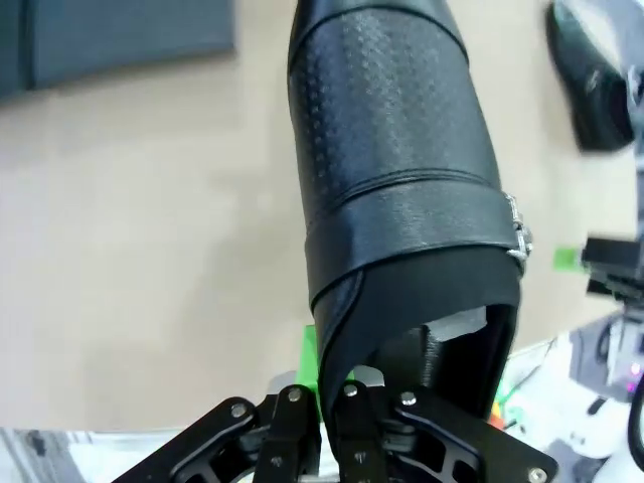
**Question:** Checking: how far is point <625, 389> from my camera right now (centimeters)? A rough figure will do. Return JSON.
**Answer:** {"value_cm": 201}

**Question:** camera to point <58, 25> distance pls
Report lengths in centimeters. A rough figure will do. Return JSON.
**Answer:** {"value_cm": 23}

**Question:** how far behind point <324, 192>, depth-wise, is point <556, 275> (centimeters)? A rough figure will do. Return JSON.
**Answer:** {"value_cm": 38}

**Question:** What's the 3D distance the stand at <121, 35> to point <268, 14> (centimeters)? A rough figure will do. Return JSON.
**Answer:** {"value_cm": 17}

